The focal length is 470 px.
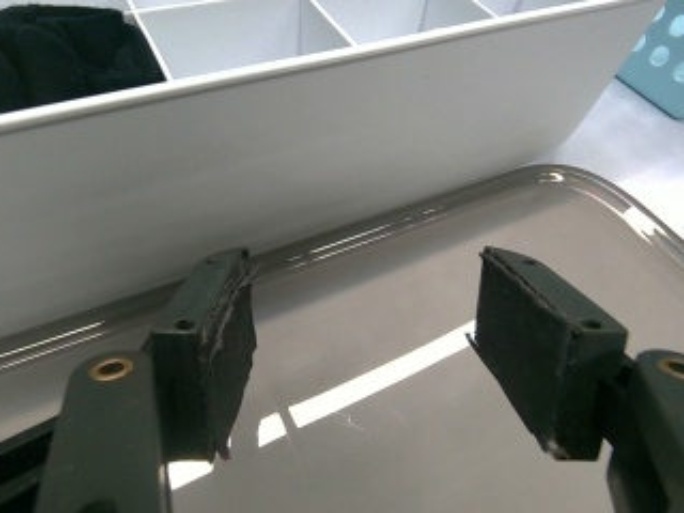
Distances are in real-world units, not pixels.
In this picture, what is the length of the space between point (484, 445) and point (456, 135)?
0.10 metres

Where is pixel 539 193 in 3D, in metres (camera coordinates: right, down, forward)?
(0.084, -0.027, 0.201)

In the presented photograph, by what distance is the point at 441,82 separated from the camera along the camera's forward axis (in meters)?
0.13

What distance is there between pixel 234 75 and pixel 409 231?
9.9 centimetres

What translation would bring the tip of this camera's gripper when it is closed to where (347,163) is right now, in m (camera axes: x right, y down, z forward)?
(-0.003, -0.036, 0.029)

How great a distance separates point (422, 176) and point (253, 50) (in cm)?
8.3

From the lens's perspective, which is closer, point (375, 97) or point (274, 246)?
point (375, 97)

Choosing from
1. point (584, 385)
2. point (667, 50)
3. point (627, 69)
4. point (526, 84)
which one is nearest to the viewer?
point (584, 385)

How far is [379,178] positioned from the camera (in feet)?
0.52

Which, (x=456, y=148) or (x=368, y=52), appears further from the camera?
(x=456, y=148)

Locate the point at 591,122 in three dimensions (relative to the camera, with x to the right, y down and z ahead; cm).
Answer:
(12.6, -6.8, 24.0)

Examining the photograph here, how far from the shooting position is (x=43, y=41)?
4.45 inches

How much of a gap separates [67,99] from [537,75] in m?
0.14

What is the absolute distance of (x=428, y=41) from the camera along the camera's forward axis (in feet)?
0.39

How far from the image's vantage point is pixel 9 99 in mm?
107

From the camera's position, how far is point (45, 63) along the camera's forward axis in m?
0.11

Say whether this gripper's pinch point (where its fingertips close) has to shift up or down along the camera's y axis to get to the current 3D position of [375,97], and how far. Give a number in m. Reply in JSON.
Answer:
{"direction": "up", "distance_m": 0.050}

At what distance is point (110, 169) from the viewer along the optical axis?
0.10m

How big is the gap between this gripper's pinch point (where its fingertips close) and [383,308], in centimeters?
4.7

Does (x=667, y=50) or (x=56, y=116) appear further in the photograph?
(x=667, y=50)

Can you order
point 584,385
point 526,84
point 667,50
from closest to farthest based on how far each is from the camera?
point 584,385, point 526,84, point 667,50

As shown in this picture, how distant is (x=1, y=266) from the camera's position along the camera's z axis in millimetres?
108

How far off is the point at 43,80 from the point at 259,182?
0.06 meters

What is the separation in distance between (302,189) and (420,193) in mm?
58

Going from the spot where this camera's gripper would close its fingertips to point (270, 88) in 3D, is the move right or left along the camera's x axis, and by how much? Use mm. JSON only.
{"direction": "left", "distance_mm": 20}

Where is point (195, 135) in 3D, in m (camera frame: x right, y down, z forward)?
(-0.034, -0.028, 0.106)

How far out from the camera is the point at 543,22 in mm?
134
